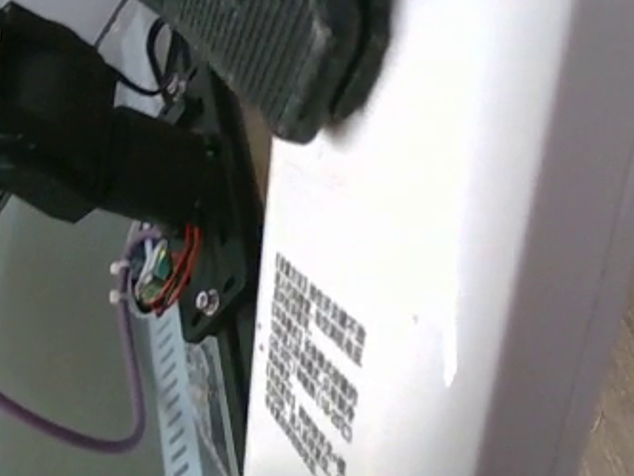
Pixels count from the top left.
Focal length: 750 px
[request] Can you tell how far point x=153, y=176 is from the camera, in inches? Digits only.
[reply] 16.9
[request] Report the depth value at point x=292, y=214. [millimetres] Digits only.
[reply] 88
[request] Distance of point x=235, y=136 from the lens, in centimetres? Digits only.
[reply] 46.7
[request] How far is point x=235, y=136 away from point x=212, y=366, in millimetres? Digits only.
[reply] 143
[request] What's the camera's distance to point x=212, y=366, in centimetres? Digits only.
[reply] 41.7
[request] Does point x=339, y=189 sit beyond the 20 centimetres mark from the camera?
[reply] Nope.
